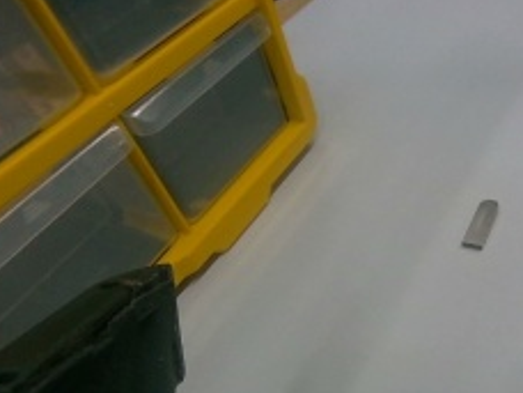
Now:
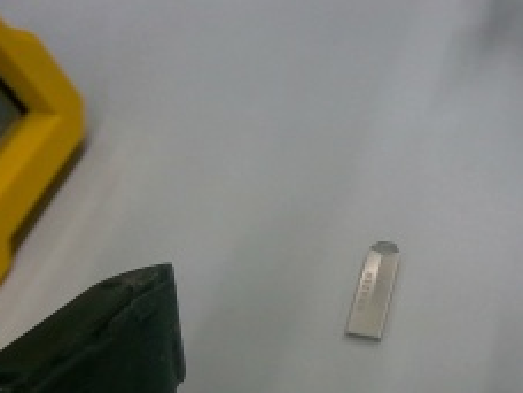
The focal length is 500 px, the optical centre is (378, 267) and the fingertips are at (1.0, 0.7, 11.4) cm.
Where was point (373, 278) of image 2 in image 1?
[481, 219]
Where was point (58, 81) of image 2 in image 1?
[309, 104]
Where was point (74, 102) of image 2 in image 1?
[314, 116]
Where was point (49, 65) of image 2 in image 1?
[307, 95]
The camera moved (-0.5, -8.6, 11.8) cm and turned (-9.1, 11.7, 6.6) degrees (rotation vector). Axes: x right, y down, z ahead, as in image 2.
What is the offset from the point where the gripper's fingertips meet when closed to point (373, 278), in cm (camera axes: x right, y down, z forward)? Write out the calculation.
Match in image 1: (481, 219)
Lens distortion: small
Without the rotation = (481, 219) rotated by (9.1, -11.7, -6.6) degrees = (368, 133)
Shift in y = 133 - 278 = -145 px
Pixels from centre = 133 - 267 = -134 px
Depth = (focal length * move down - pixels from centre * move ahead) / shift = (500 * (-8.6) - (-134) * 11.8) / (-145) = (-4300 - (-1581.2)) / (-145) = -2718.8 / (-145) = 18.8 cm
Right of the camera = (x - centre x) * depth / focal length = (373 - 378) * 18.8 / 500 = -0.2 cm
Down from the camera = (y - centre y) * depth / focal length = (278 - 267) * 18.8 / 500 = 0.4 cm
Offset = (right, down, depth) - fingertips = (-0.2, 0.4, 18.8) - (1.0, 0.7, 11.4) = (-1.2, -0.3, 7.4) cm
Between the fingers? no
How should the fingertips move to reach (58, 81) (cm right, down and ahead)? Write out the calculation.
Match in image 1: (309, 104)
Lens distortion: small
Without the rotation = (309, 104) rotated by (9.1, -11.7, -6.6) degrees = (165, 15)
Shift in x = 165 - 58 = 107 px
Pixels from centre = 165 - 378 = -213 px
Depth = (focal length * move right - pixels from centre * move ahead) / shift = (500 * (-0.5) - (-213) * 11.8) / 107 = (-250 - (-2513.4)) / 107 = 2263.4 / 107 = 21.2 cm
Right of the camera ≈ -13.8 cm
Down from the camera ≈ -7.9 cm
Offset = (right, down, depth) - fingertips = (-13.8, -7.9, 21.2) - (1.0, 0.7, 11.4) = (-14.8, -8.6, 9.8) cm
Between the fingers? no
